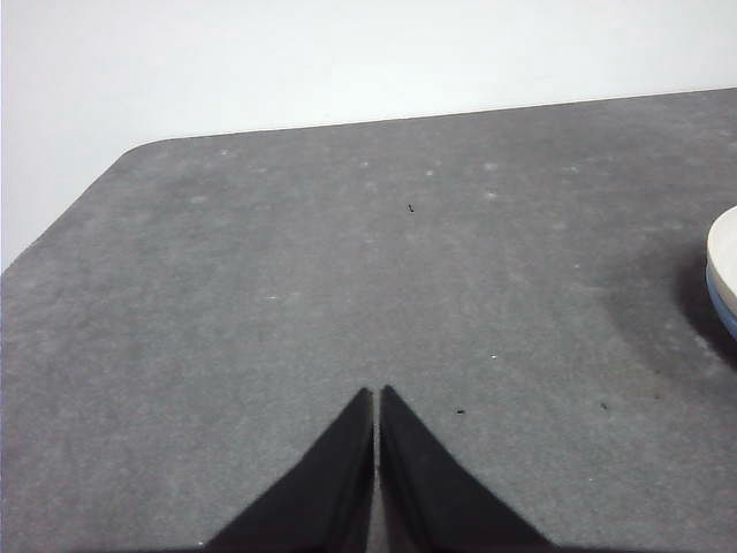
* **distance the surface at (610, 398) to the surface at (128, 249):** 0.39 m
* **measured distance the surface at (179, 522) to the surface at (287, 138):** 0.53 m
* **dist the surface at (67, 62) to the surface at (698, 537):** 0.76 m
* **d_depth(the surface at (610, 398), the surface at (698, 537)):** 0.06 m
